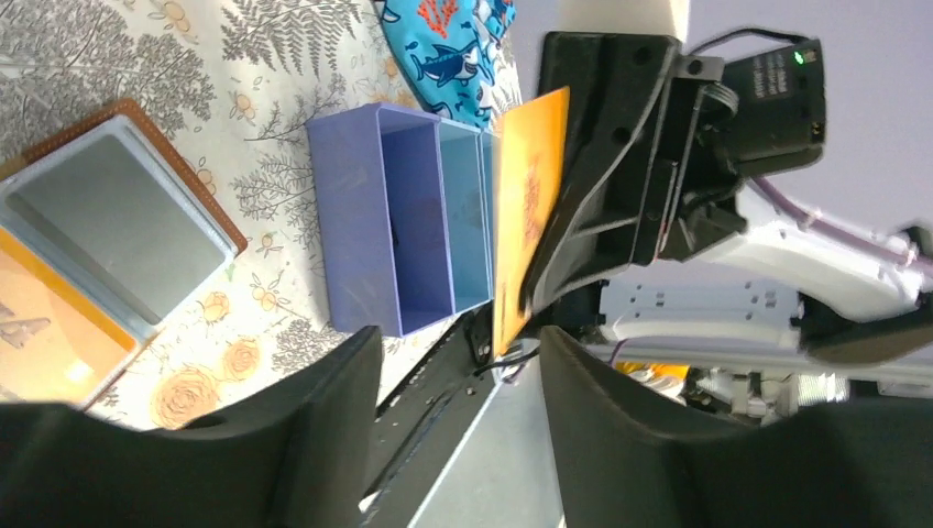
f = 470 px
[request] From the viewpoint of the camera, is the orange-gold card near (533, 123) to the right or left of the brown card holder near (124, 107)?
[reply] right
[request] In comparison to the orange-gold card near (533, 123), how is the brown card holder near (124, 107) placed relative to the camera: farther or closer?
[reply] farther
